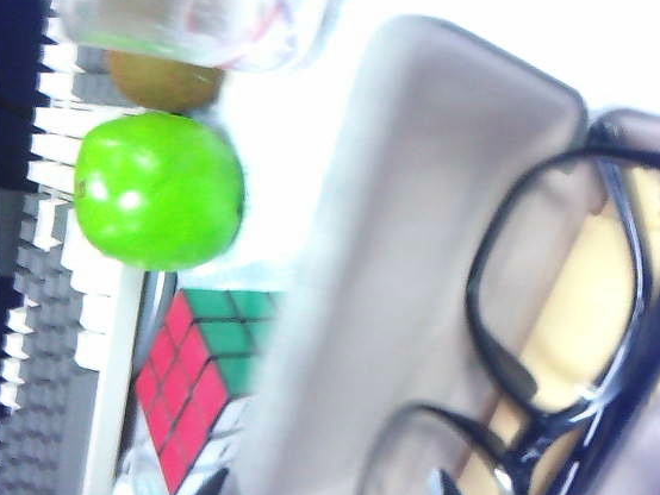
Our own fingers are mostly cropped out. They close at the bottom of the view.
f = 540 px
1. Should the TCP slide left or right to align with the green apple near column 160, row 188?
left
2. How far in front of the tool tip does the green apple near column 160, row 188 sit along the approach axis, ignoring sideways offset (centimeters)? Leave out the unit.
16.3
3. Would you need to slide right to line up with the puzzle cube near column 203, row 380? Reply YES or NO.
NO
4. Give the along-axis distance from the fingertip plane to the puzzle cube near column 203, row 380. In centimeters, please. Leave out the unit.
8.1
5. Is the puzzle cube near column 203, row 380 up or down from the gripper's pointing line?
down
